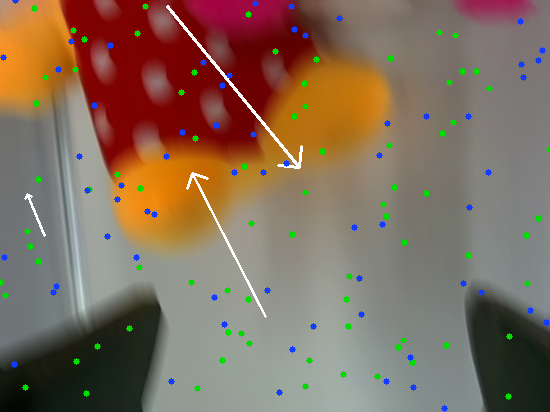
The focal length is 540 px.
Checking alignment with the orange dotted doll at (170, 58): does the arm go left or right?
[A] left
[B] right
A
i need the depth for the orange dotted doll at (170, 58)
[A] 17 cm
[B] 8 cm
A
